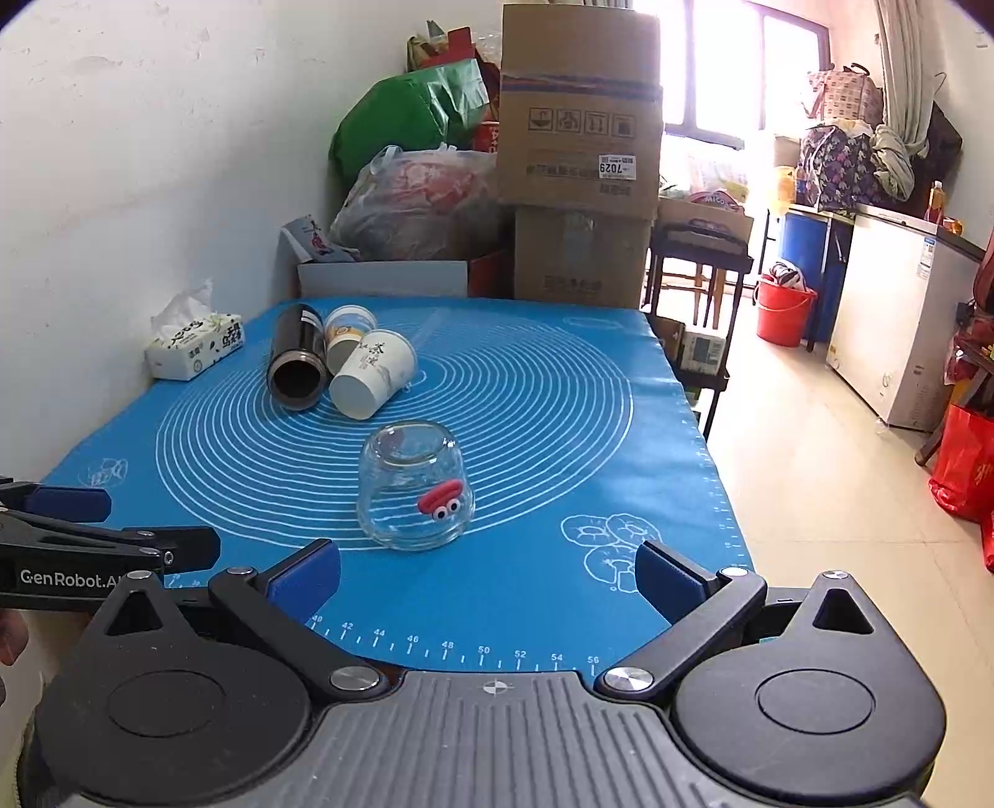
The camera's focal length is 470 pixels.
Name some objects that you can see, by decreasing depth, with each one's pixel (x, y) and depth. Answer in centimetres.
1. red bucket: [784, 312], 192.3 cm
2. blue barrel: [802, 240], 184.4 cm
3. cardboard box: [669, 332], 86.5 cm
4. cardboard box: [702, 348], 84.7 cm
5. cardboard box: [489, 276], 84.0 cm
6. clear plastic bag: [442, 204], 79.5 cm
7. cardboard box: [576, 257], 78.7 cm
8. green plastic bag: [425, 109], 77.1 cm
9. cardboard box: [709, 218], 74.0 cm
10. cardboard box: [581, 113], 58.1 cm
11. tissue pack: [198, 345], 52.2 cm
12. white paper cup: [346, 325], 49.9 cm
13. black thermos bottle: [297, 375], 44.6 cm
14. white paper cup: [383, 362], 43.1 cm
15. clear glass cup: [415, 493], 27.8 cm

